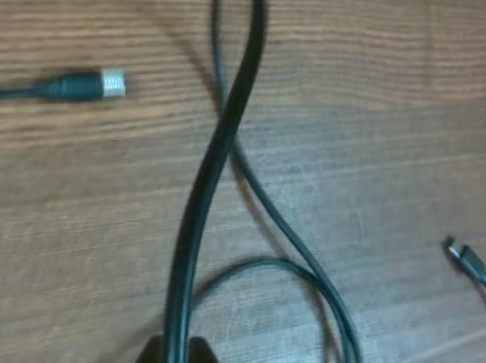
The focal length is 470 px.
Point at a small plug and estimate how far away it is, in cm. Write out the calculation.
Pixel: (75, 87)
Edge pixels: (37, 91), (124, 82)
Apparent span = √((124 − 37)² + (91 − 82)²) = 87 px
Actual span ≈ 3.0 cm
Depth = focal length × actual span / apparent span = 470 × 3.0 / 87 = 16.2 cm
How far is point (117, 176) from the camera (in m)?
0.168
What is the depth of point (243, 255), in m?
0.189
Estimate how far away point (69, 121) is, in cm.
16.1
